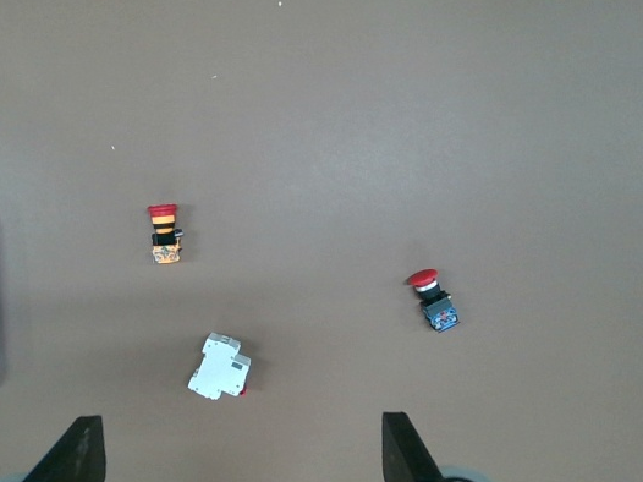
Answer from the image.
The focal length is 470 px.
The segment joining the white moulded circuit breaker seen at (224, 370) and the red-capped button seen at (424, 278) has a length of 28.8 cm.
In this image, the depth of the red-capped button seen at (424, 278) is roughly 61.1 cm.
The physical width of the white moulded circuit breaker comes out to 6.0 cm.
